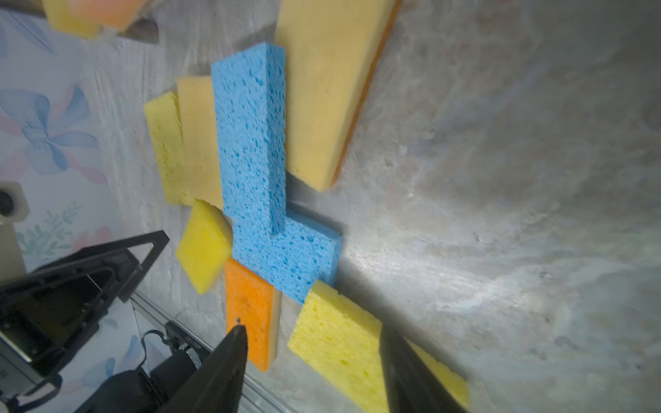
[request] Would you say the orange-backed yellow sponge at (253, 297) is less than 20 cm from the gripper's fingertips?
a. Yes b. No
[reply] a.
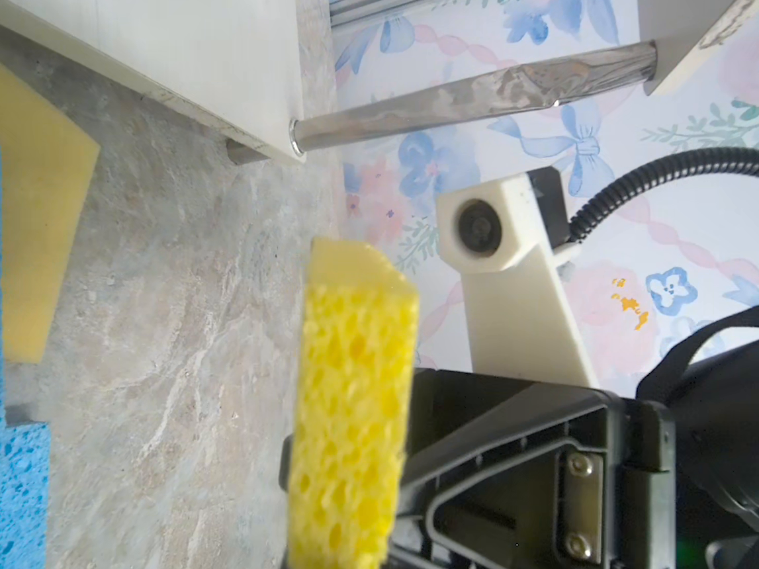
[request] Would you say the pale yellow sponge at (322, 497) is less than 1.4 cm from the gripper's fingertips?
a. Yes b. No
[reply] b.
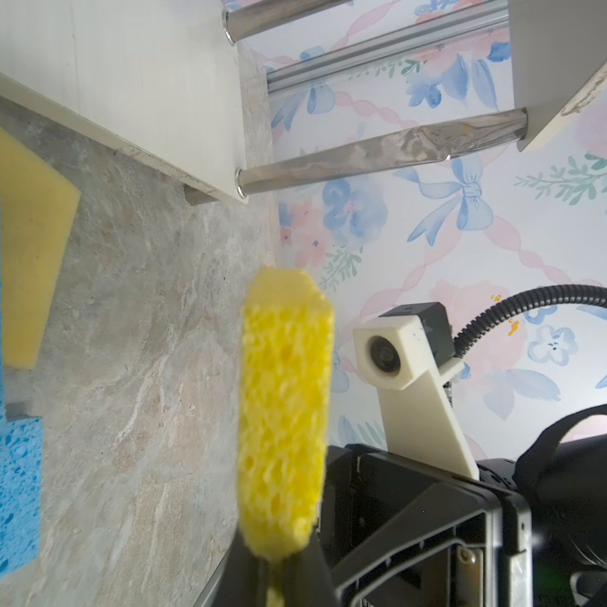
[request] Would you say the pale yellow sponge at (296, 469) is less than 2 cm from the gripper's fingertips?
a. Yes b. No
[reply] b.
